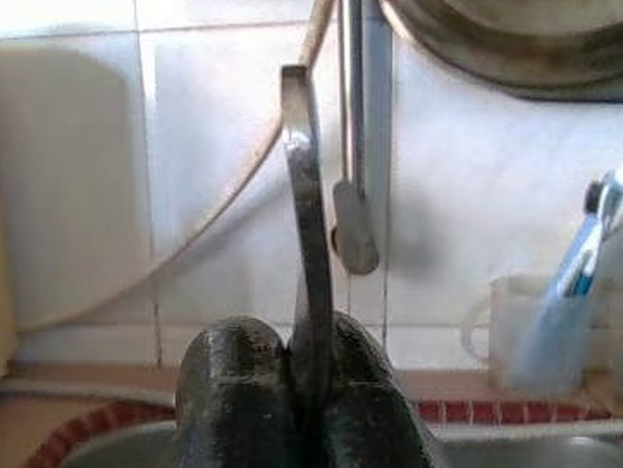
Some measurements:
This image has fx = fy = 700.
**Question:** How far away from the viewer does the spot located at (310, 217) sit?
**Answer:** In this image, the depth of the spot located at (310, 217) is roughly 6.9 cm.

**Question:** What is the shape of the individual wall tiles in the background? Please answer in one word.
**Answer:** Rectangular

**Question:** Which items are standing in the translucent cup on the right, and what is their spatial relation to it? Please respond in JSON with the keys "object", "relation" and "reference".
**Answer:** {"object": "toothbrushes", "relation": "in", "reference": "translucent cup"}

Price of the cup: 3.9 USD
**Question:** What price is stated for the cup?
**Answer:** 3.9 USD

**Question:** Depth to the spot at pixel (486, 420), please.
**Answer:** By my estimate, the spot at pixel (486, 420) is 48.9 cm from the camera.

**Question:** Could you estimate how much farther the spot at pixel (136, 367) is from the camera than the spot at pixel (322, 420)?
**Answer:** The difference in camera distance, the spot at pixel (136, 367) minus the spot at pixel (322, 420), is 48.9 cm.

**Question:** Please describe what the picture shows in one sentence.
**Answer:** The picture shows two dark gripper fingers holding a thin metal object upright in front of a white tiled wall, with a sink edge below and a translucent cup to the right.

